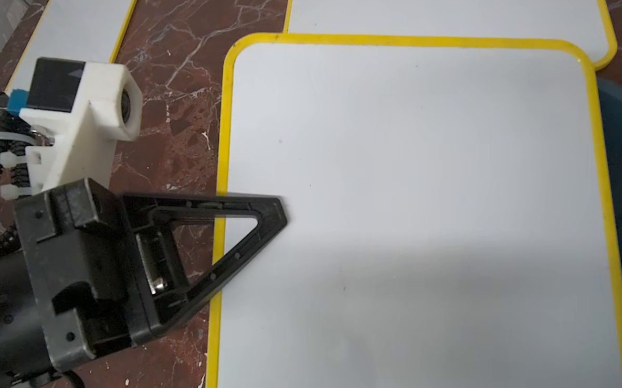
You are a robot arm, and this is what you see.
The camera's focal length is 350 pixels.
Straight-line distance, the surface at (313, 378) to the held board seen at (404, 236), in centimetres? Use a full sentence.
The distance separating the surface at (313, 378) and the held board seen at (404, 236) is roughly 8.4 centimetres.
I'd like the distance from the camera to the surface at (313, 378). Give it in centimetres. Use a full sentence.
The distance between the lens and the surface at (313, 378) is 17.0 centimetres.
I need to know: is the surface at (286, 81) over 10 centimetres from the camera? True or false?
True.
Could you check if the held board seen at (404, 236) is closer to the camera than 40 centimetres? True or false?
True.
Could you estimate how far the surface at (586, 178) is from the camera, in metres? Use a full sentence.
The surface at (586, 178) lies at roughly 0.193 metres from the camera.
